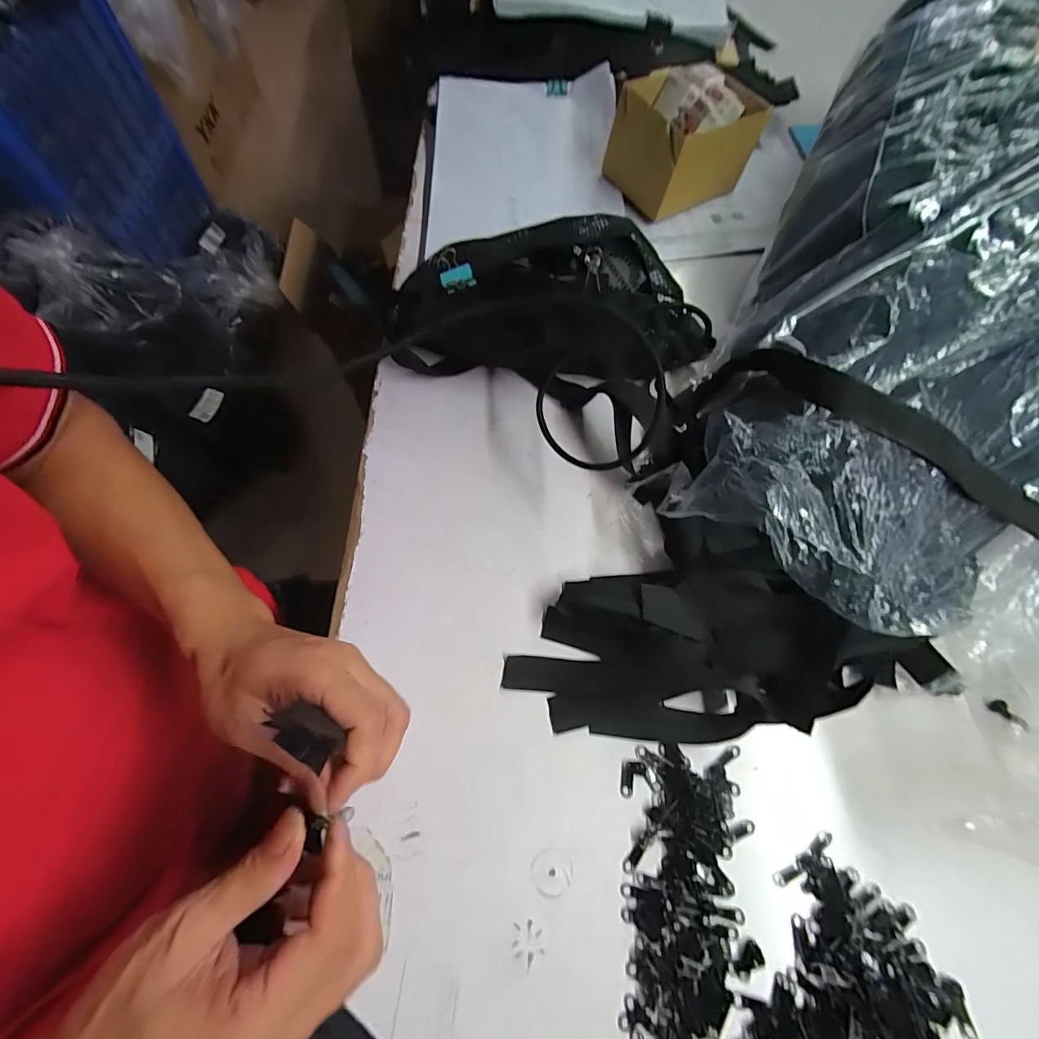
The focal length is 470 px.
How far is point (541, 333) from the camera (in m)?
0.355
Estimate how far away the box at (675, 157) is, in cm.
51.9
